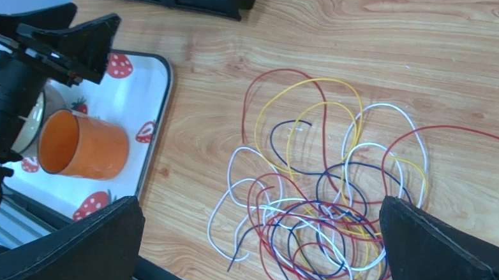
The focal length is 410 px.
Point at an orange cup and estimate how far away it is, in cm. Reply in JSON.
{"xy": [83, 146], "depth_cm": 51.4}
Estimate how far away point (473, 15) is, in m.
0.380
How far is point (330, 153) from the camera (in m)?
0.430
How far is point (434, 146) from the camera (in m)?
0.379
